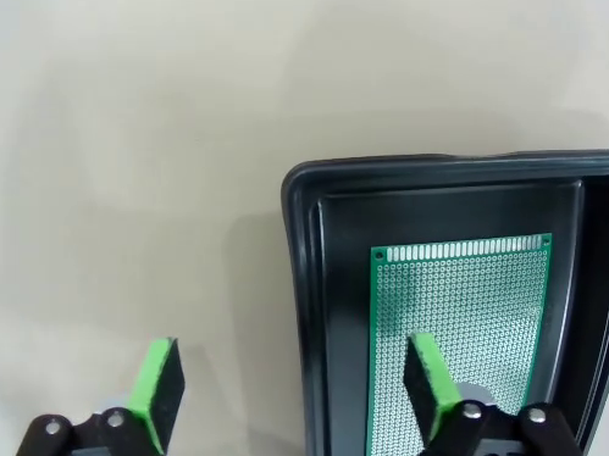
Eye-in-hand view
- How far away from the viewer does the point at (153, 145) sit? Answer in centimetres. Answer in JSON.
- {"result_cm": 14.9}
- Report the depth value at the point at (29, 154). Answer in centimetres. Answer in JSON.
- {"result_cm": 14.6}
- How far is the point at (32, 33) from where the picture was taken? Answer in centimetres. Answer in JSON.
- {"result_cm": 13.5}
- The point at (599, 32) and the point at (32, 33): distance? Answer in centimetres. Answer in JSON.
- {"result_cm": 23.6}
- Would you say the point at (154, 184) sits under 9 centimeters away from the camera? Answer in JSON.
- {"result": false}
- distance camera the point at (201, 124)
Answer in centimetres. Answer in JSON.
- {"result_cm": 14.9}
